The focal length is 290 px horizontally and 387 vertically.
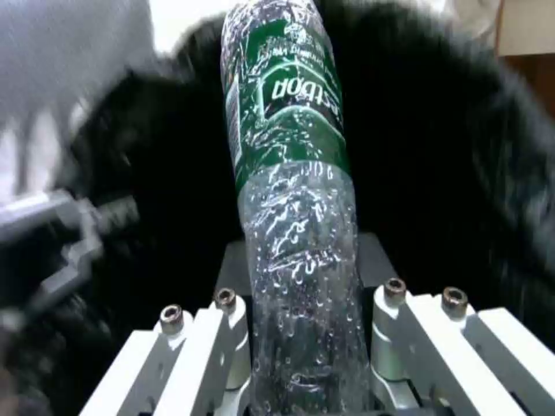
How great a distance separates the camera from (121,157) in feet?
0.63

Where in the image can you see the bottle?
(288, 173)

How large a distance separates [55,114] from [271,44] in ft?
1.46

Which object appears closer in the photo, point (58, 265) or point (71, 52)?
point (58, 265)

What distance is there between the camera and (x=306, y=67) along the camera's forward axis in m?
0.11

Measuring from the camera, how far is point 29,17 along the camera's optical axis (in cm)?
39.9

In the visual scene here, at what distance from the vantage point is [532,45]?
85.8 cm

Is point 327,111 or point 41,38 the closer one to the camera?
point 327,111

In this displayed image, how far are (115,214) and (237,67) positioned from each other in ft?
0.42

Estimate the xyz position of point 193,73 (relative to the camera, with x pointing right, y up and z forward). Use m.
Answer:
(-0.059, 0.069, 0.198)

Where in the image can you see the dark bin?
[457, 145]

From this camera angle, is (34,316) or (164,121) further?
(164,121)

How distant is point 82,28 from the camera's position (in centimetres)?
42.5

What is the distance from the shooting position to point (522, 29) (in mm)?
867

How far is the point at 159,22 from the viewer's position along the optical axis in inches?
18.40

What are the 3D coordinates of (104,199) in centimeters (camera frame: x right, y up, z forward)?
(-11.5, 0.3, 18.9)

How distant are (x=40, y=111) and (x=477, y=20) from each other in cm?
108.3

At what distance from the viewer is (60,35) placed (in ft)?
1.36

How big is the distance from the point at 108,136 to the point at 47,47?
335 millimetres
